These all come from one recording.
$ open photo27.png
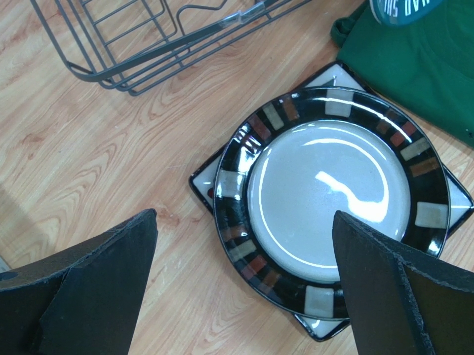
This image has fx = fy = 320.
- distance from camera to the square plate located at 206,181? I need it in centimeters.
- Approx. 33.2 cm.
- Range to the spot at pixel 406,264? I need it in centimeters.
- Approx. 8.3 cm.
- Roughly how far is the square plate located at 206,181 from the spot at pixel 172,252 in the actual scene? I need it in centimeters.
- Approx. 8.4 cm.
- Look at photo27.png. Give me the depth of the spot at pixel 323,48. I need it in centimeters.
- Approx. 36.4 cm.
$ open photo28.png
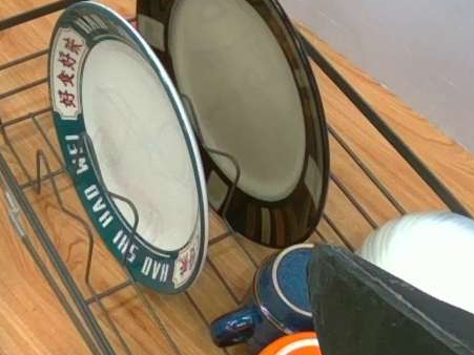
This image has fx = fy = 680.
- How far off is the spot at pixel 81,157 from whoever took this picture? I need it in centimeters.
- Approx. 51.4 cm.
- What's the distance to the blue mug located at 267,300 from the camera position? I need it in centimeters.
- Approx. 42.7 cm.
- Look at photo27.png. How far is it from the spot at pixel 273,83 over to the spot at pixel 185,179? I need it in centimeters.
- Approx. 14.6 cm.
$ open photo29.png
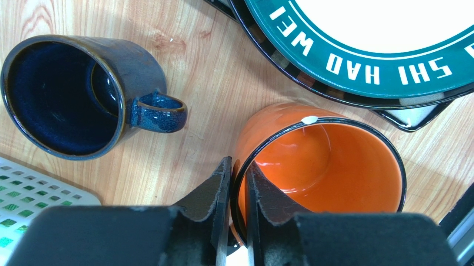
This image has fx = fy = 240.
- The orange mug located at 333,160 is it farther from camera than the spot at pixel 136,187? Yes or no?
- No.
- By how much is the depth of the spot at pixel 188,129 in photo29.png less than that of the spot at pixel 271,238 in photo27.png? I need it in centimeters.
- 10.8 cm.
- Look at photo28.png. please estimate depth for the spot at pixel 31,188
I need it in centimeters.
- Approx. 53.6 cm.
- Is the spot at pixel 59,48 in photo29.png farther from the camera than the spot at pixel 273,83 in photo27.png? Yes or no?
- No.
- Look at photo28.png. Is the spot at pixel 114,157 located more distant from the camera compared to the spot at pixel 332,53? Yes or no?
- No.
